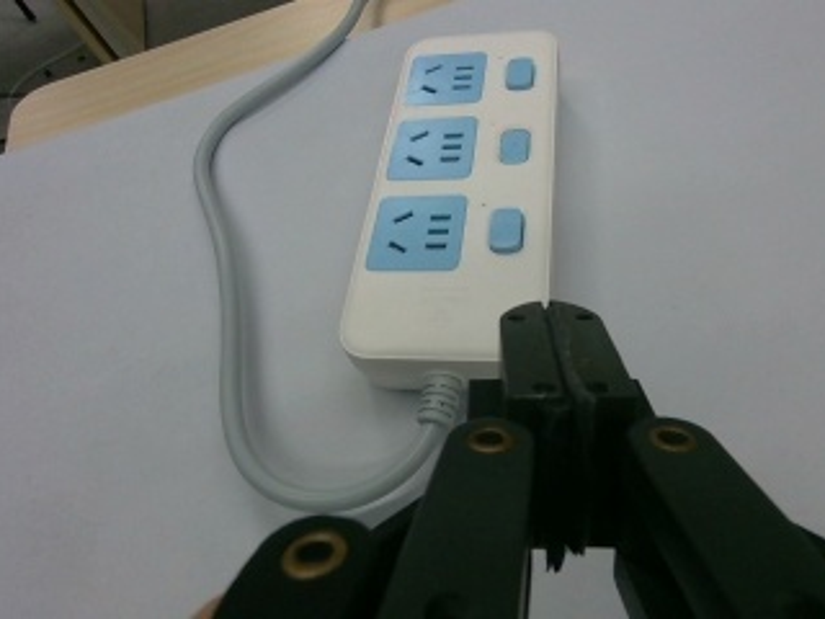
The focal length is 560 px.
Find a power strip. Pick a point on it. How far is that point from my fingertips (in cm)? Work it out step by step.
Where the fingertips would meet: pixel (550, 342), depth ≈ 11.2 cm
Power strip: pixel (452, 254), depth ≈ 19.6 cm
Ahead = object depth − fingertip depth = 19.6 − 11.2 = 8.4 cm
Right of the fingertips ≈ -2.6 cm
Down from the fingertips ≈ -2.6 cm
Distance = √(ahead² + right² + down²) = √(8.4² + (-2.6)² + (-2.6)²) = 9.2 cm
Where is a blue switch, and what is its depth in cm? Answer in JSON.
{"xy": [506, 223], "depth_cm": 19.8}
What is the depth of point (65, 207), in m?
0.276
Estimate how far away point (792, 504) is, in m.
0.171
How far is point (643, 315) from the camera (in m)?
0.210
